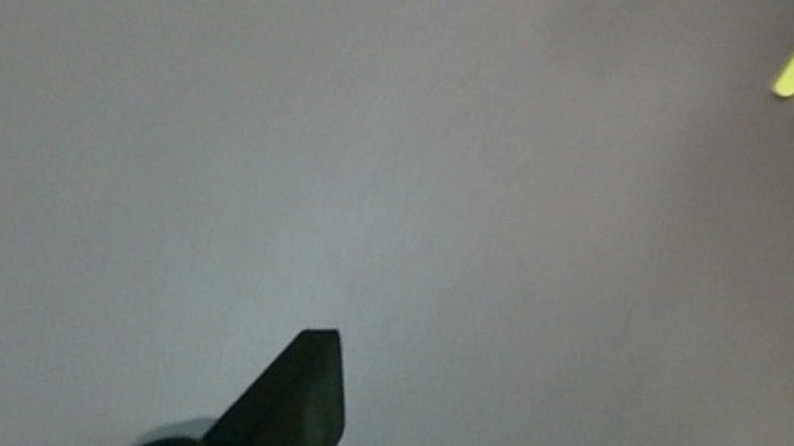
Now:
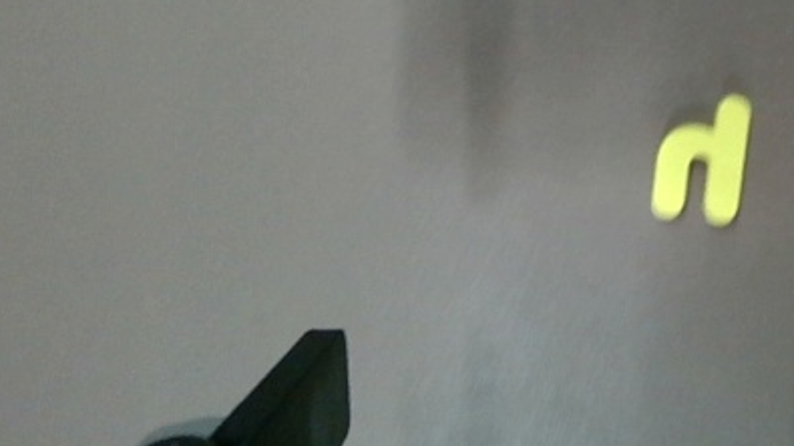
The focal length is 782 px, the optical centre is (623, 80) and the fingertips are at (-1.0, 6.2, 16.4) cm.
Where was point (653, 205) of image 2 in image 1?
[775, 86]
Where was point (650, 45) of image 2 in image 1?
out of view
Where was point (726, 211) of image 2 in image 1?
out of view
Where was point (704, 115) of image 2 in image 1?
out of view
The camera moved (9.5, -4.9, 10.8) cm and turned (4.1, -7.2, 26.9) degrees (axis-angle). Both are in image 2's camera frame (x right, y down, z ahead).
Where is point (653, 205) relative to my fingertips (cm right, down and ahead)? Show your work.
Same point in image 1: (775, 86)
Lens distortion: small
Corrected for the turn = (775, 86) rotated by (-4.1, 7.2, -26.9) degrees = (875, 46)
Disparity in x = 875 − 653 = 222 px
Pixels from centre = 875 − 623 = 252 px
Depth = (focal length × move right − pixels from centre × move ahead) / disparity = (782 × 9.5 − 252 × 10.8) / 222 = (7429 − 2721.6) / 222 = 4707.4 / 222 = 21.2 cm
Right of the camera = (x − centre x) × depth / focal length = (653 − 623) × 21.2 / 782 = 0.8 cm
Down from the camera = (y − centre y) × depth / focal length = (205 − 80) × 21.2 / 782 = 3.4 cm
Offset = (right, down, depth) − fingertips = (0.8, 3.4, 21.2) − (-1.0, 6.2, 16.4) = (1.8, -2.8, 4.8) cm
If I closed now, would that point be between the fingertips? no
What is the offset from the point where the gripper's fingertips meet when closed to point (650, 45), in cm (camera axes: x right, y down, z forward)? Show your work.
Same point in image 1: out of view, so can't triangulate
Depth ≈ 21.4 cm
Right of the camera = (x − centre x) × depth / focal length = (650 − 623) × 21.4 / 782 = 0.7 cm
Down from the camera = (y − centre y) × depth / focal length = (45 − 80) × 21.4 / 782 = -1.0 cm
Offset = (right, down, depth) − fingertips = (0.7, -1.0, 21.4) − (-1.0, 6.2, 16.4) = (1.7, -7.2, 5.0) cm
If I closed now, would that point be between the fingertips? no
